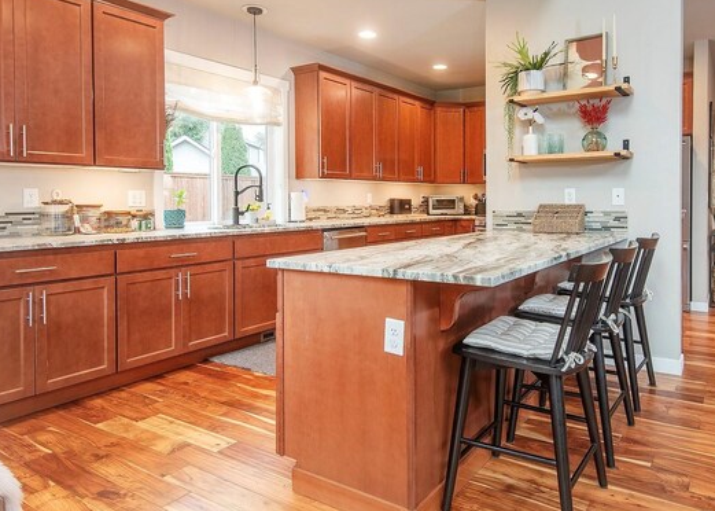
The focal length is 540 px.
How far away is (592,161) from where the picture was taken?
11.7ft

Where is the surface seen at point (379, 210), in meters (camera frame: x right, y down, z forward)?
(0.26, -0.54, 6.43)

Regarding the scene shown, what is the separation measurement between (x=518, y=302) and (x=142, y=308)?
2162 millimetres

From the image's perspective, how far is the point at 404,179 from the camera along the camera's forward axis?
6.29 metres

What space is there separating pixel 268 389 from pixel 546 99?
2.54 metres

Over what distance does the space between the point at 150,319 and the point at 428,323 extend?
2109 millimetres

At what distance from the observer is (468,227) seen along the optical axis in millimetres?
6650

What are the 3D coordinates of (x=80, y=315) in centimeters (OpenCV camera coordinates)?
(-150, 32, 294)

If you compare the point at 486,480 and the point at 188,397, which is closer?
the point at 486,480

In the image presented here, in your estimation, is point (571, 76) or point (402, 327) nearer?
point (402, 327)

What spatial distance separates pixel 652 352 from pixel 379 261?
2.51 metres

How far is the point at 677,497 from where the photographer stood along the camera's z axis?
2015mm

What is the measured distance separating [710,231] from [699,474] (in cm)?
426

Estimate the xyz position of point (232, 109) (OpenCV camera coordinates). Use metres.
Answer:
(-1.06, -1.24, 4.52)

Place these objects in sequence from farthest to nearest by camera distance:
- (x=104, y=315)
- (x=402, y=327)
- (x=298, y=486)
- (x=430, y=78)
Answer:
(x=430, y=78)
(x=104, y=315)
(x=298, y=486)
(x=402, y=327)

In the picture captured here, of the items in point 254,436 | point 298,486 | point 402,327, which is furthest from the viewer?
point 254,436

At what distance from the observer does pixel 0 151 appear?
2.81 m

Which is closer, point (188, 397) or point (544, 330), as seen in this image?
point (544, 330)

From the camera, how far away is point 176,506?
2.00 meters

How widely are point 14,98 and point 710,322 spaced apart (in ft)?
18.3

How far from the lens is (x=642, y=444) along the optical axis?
2.45 metres

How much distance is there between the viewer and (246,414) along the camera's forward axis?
2.83 metres

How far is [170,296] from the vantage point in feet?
11.2
